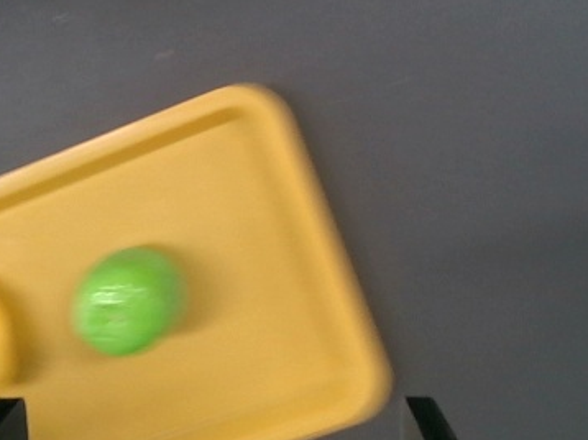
- how far away is pixel column 86, row 96 from the camera in this shot
[cm] Reply in plain English.
- The camera sees pixel column 86, row 96 at a depth of 45.2 centimetres.
- From where this photo was taken, how far away is pixel column 230, row 64? [cm] Reply in plain English.
- Along the camera's viewing axis, pixel column 230, row 64 is 45.1 centimetres out.
- Say whether pixel column 569, row 275 is located less than 69 centimetres from the camera that shot this. Return a boolean.
- True
- Estimate depth: pixel column 191, row 97. [cm] Reply in plain English.
- From the lens, pixel column 191, row 97 is about 45.5 centimetres away.
- Camera distance of pixel column 551, row 248? [cm] Reply in plain English.
- The range from the camera to pixel column 551, row 248 is 48.4 centimetres.
